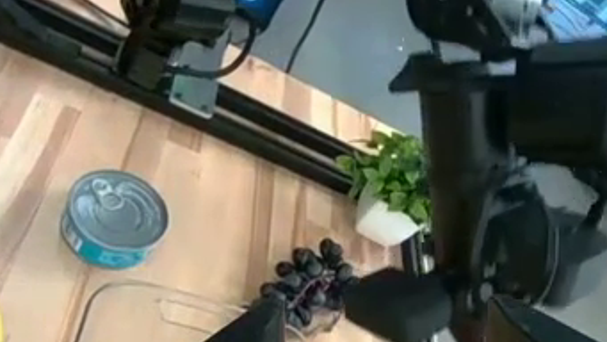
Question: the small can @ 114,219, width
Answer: Somewhere near 8.1 cm.

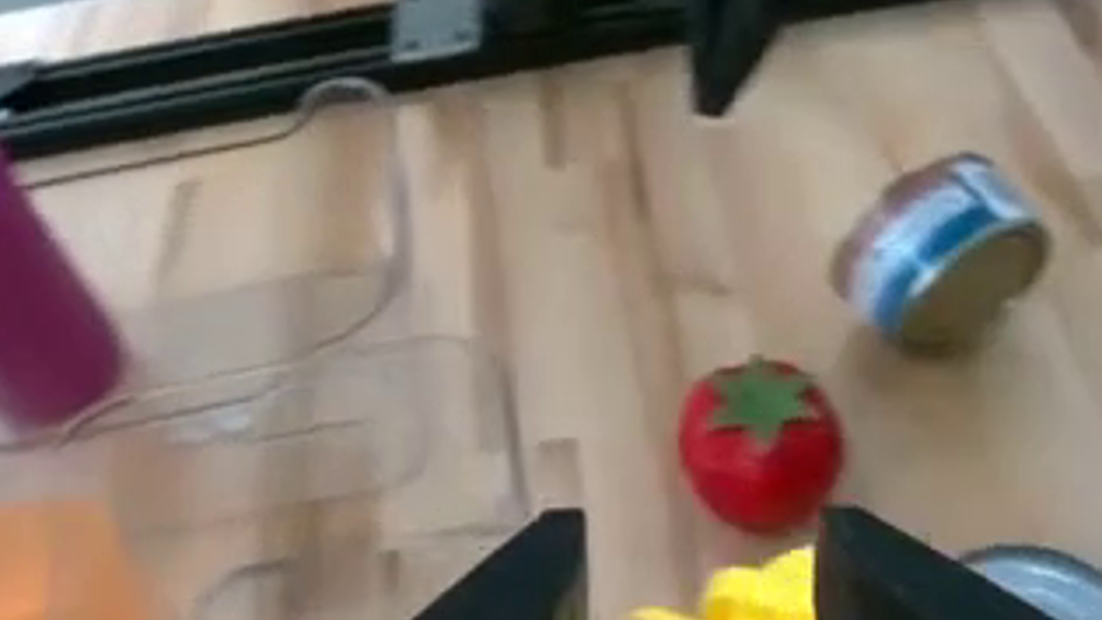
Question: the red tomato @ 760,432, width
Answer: Somewhere near 5.9 cm.

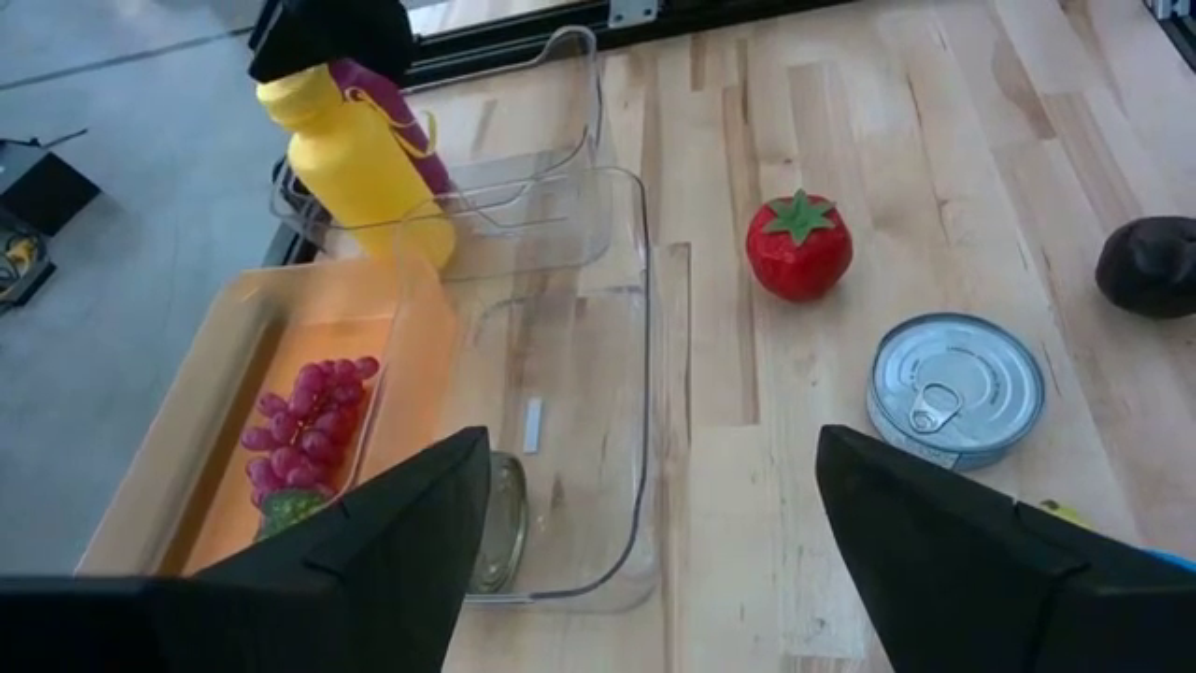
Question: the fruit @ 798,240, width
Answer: Somewhere near 6.0 cm.

